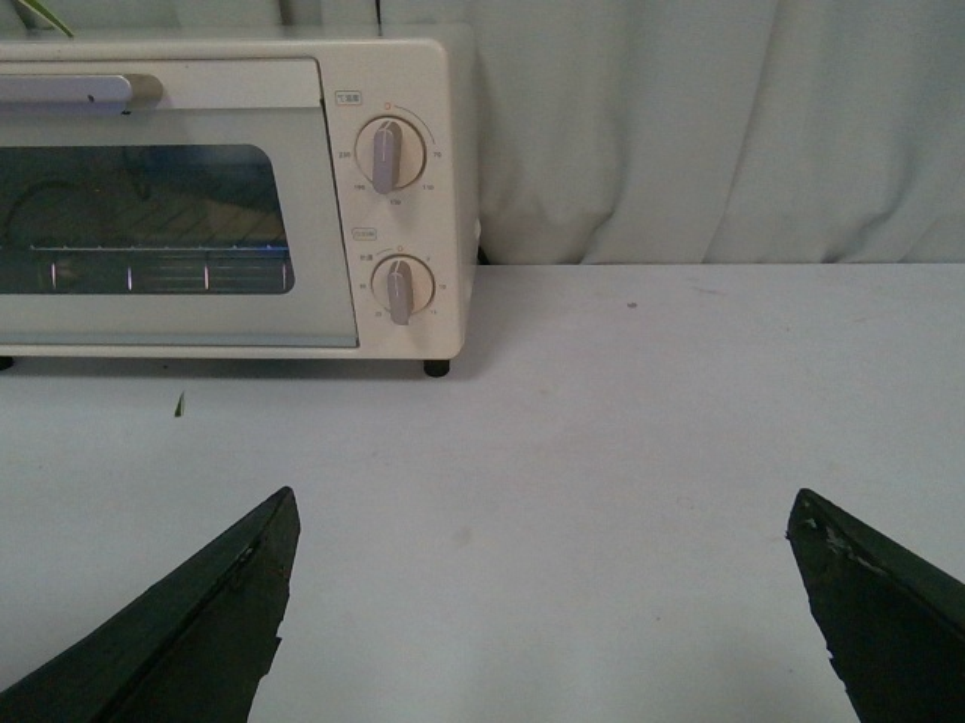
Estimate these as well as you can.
> Please tell me the depth of the grey curtain at [724, 122] as seen from the camera. Roughly is fine.
20in
> What distance separates the knobs at [389, 157] from the camera? Roughly is fine.
12in
